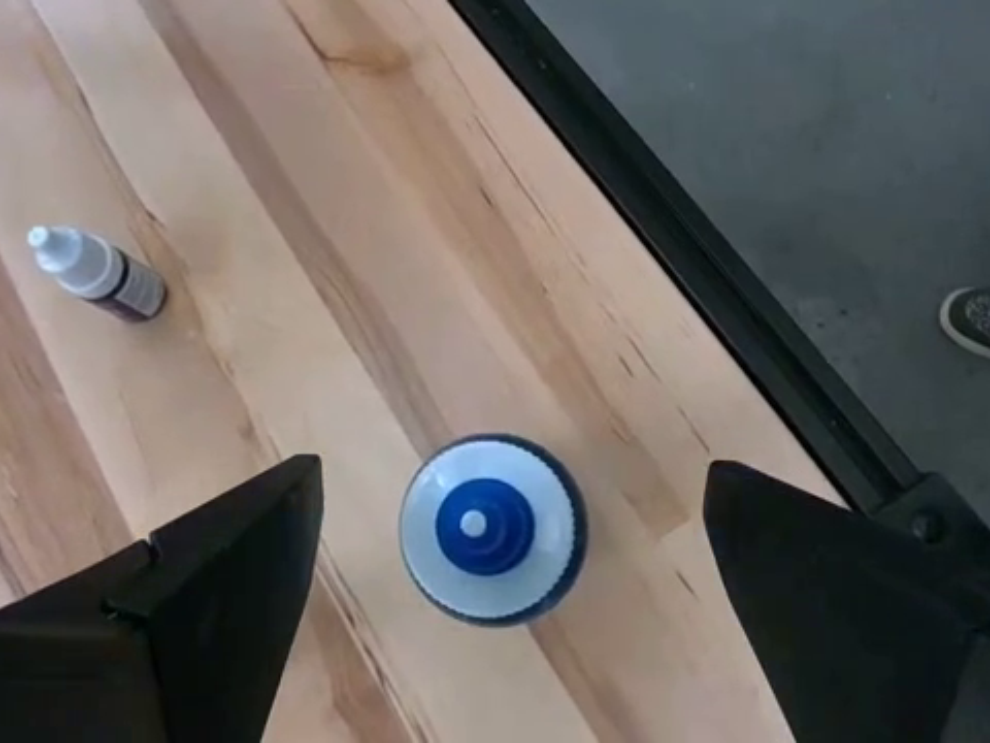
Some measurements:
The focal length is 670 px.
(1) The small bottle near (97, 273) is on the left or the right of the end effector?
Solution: left
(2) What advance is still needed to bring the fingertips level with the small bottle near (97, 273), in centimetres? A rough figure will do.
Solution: 10cm
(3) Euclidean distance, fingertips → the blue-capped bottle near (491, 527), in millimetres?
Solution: 15mm
